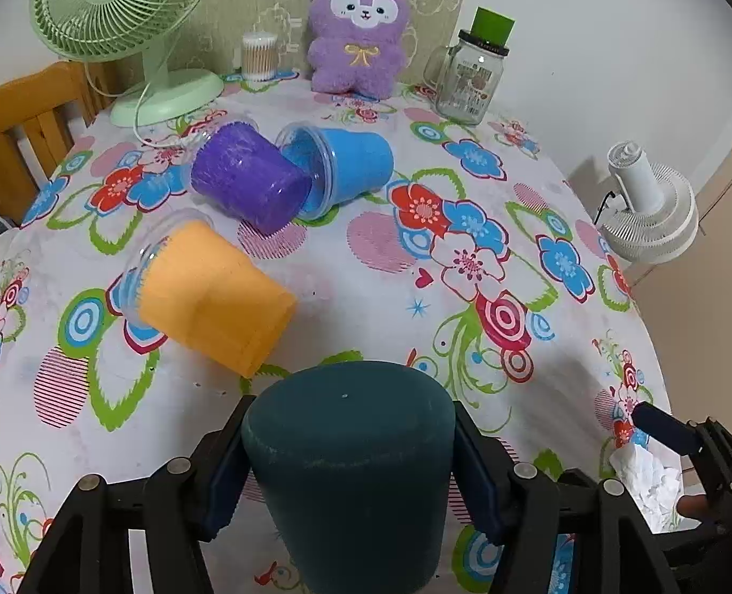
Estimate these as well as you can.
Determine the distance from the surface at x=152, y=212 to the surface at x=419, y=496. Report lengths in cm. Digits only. 28.3
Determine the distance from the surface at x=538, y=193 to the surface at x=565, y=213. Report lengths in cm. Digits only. 4.4
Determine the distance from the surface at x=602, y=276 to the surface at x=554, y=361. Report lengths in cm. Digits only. 16.4
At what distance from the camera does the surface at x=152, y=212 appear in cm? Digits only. 23.3
